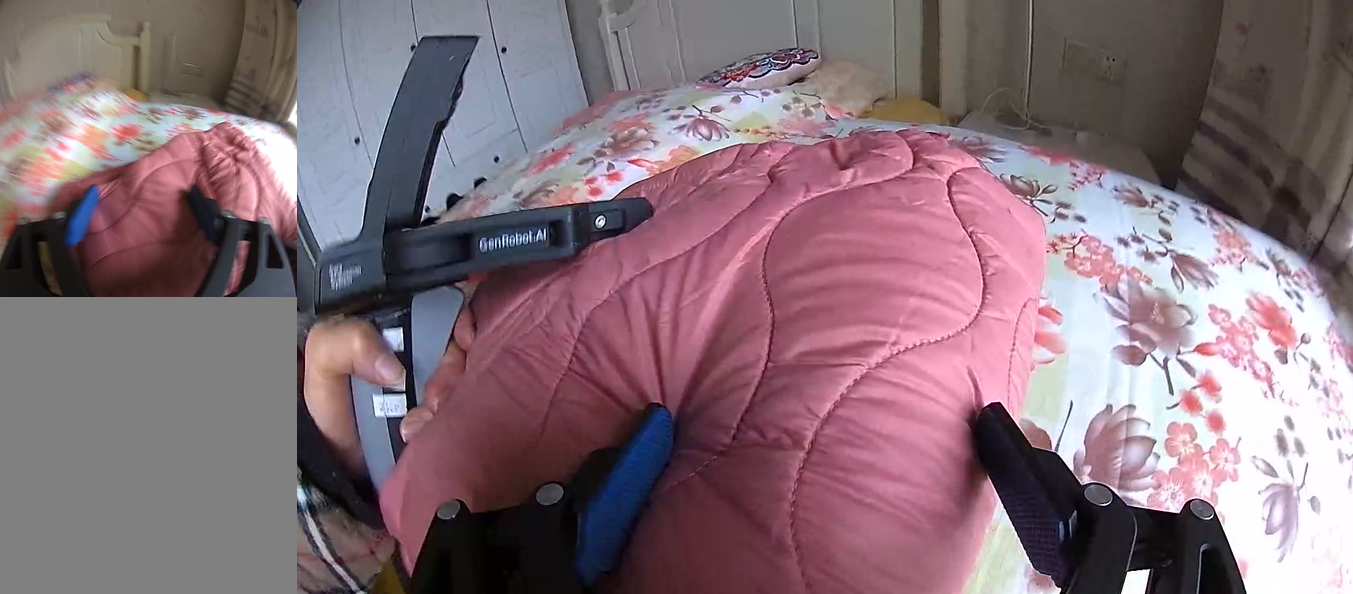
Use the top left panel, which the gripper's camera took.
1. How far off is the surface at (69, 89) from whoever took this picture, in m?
0.672 metres
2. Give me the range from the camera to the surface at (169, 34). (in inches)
31.2 inches
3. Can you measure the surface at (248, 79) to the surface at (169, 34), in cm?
65.7 centimetres
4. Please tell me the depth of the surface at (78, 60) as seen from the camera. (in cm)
86.3 centimetres
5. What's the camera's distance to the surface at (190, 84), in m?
1.050 metres
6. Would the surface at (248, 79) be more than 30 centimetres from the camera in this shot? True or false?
true
